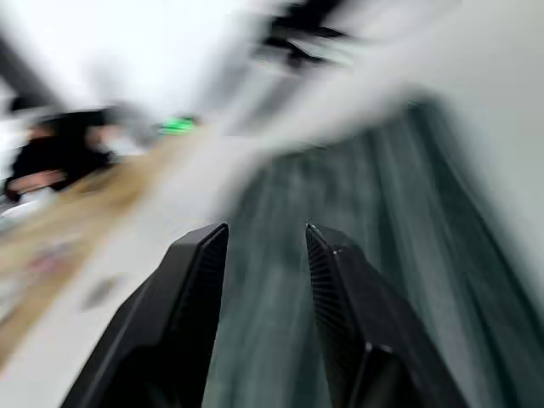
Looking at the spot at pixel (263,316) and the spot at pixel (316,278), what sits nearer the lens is the spot at pixel (316,278).
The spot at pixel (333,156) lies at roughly 10.3 inches from the camera.
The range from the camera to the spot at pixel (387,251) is 6.4 inches.
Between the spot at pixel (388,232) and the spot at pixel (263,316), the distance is 4.0 inches.
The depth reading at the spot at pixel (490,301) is 4.6 inches.
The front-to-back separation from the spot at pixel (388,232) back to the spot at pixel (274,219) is 2.8 inches.
